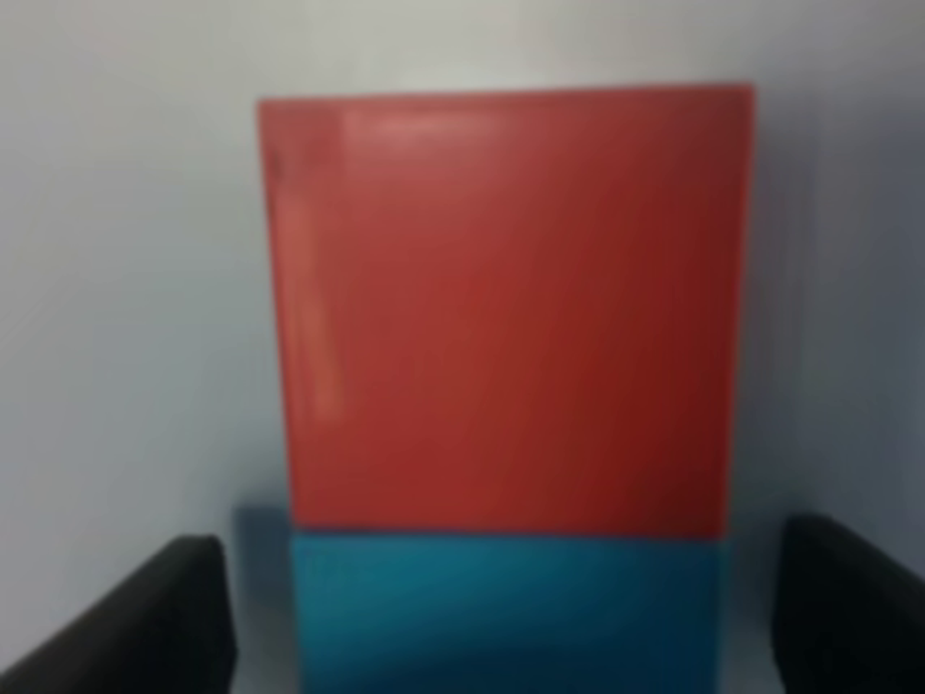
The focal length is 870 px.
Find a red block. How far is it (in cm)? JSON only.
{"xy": [506, 302], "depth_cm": 8.6}
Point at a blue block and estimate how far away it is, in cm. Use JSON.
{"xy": [506, 616], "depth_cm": 9.6}
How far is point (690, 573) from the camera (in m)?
0.093
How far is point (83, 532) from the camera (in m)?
0.125
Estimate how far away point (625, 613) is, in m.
0.095
